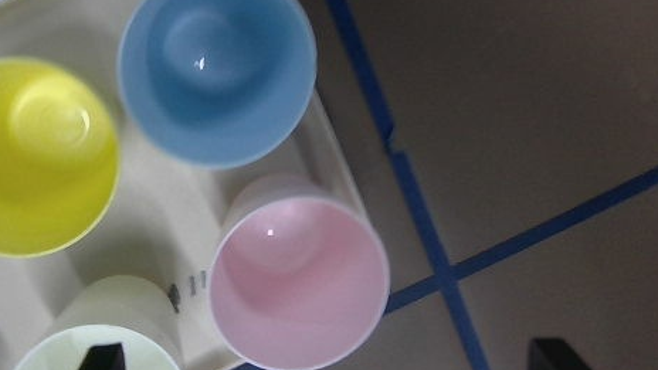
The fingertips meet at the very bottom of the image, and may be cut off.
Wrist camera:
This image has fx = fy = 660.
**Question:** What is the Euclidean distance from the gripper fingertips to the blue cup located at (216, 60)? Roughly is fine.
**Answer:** 20 cm

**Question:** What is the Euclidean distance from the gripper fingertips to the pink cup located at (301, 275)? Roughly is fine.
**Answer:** 18 cm

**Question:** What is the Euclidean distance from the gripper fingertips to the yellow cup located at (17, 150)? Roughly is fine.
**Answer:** 22 cm

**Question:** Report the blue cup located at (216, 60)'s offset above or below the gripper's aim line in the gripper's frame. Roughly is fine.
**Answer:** up 7 cm

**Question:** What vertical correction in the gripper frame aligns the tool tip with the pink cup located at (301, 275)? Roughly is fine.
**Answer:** down 4 cm

